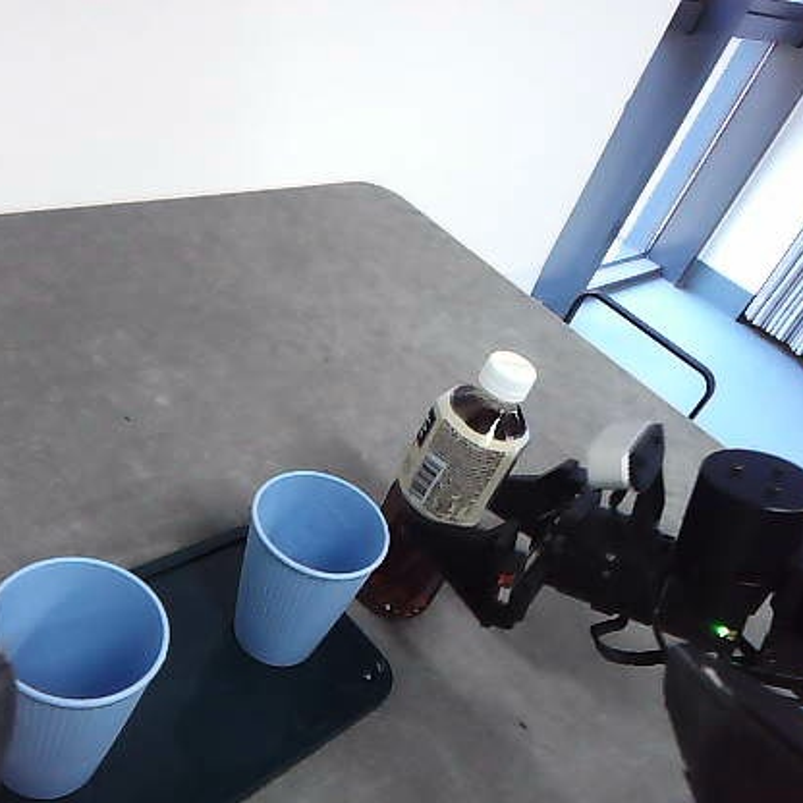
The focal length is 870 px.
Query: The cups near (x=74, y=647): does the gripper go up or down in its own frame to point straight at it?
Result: Down
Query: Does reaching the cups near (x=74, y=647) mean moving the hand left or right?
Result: Left
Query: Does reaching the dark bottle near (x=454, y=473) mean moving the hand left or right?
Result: Right
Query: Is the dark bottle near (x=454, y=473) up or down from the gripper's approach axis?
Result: Down
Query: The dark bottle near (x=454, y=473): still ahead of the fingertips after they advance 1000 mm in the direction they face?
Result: No
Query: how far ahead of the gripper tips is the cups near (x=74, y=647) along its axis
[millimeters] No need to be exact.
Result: Approximately 290 mm
